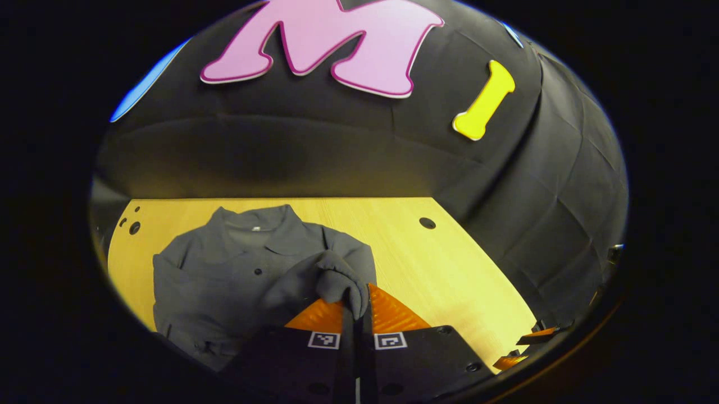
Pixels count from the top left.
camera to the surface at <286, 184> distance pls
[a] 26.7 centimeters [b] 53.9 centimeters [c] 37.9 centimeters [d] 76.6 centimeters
c

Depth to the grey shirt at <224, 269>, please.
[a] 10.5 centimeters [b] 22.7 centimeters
b

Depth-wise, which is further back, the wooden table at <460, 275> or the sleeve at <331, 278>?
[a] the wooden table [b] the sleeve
a

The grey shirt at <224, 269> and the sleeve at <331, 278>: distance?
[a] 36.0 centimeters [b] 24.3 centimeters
b

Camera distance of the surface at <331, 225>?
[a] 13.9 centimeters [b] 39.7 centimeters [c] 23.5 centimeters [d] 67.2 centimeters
b

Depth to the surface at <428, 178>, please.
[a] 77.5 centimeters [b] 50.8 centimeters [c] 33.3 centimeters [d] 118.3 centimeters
b

